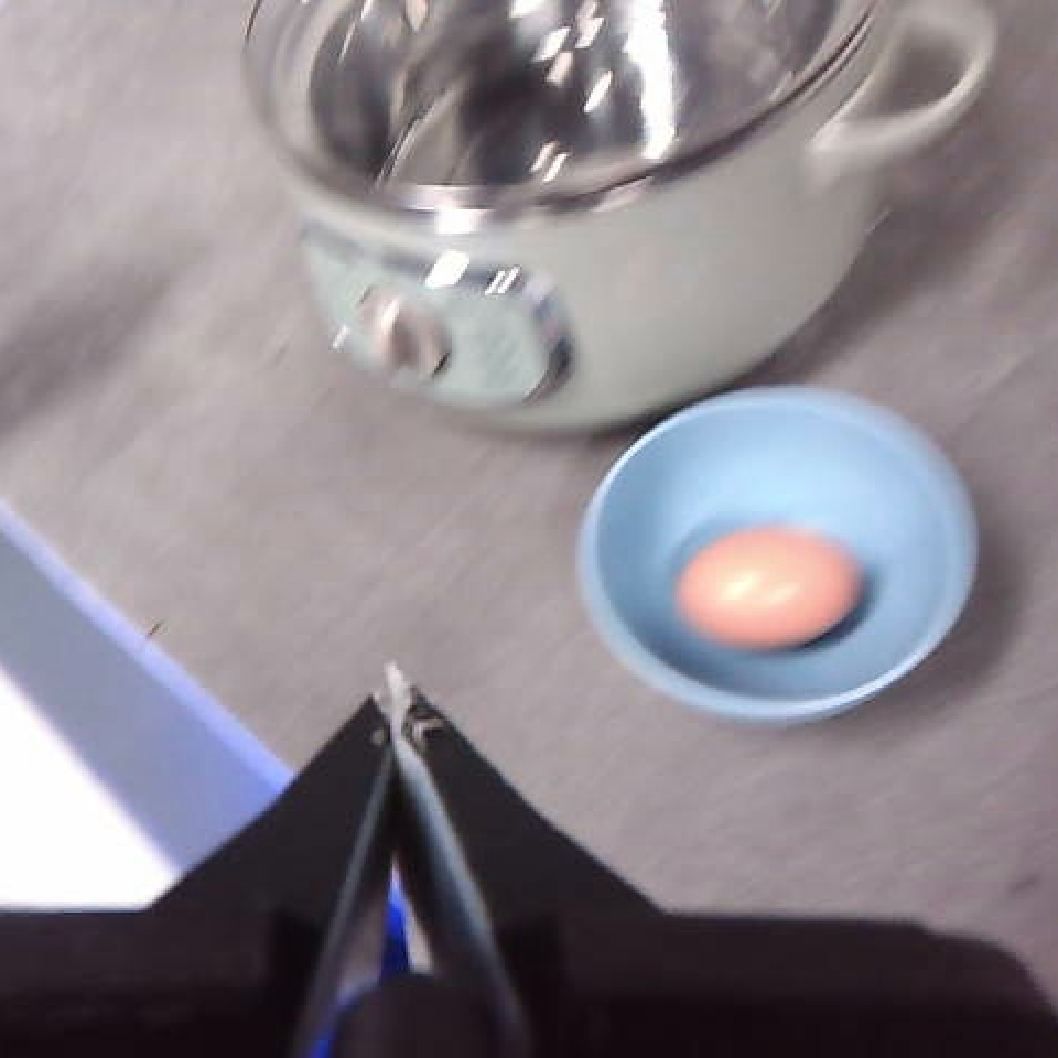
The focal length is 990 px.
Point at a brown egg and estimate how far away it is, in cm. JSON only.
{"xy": [768, 587], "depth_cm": 34.7}
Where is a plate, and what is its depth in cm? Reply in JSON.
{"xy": [646, 620], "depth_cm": 36.7}
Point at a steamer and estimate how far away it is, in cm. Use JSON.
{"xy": [624, 289], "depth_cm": 34.7}
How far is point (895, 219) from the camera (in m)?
0.451
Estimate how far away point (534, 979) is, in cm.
6.4
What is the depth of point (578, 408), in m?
0.400
